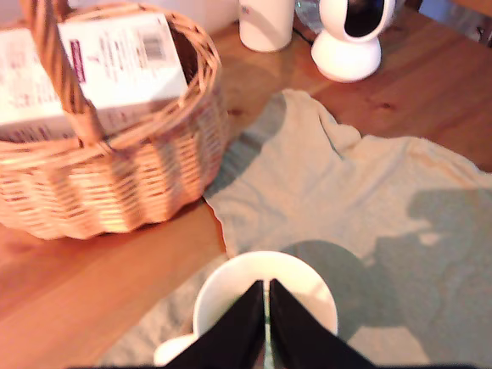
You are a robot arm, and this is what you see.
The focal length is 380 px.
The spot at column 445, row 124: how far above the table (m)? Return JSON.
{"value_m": 0.000}

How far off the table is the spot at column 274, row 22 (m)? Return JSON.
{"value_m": 0.037}

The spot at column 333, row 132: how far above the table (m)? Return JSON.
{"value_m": 0.020}

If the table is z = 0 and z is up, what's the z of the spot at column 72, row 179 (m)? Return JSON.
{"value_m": 0.094}

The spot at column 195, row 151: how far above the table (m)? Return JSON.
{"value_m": 0.076}

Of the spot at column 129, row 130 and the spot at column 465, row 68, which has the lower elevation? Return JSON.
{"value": "spot at column 465, row 68"}

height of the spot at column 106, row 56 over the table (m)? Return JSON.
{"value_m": 0.122}

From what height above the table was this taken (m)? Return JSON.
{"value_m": 0.291}

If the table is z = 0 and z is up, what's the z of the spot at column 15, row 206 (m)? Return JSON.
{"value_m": 0.069}

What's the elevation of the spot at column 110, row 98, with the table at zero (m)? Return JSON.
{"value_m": 0.115}

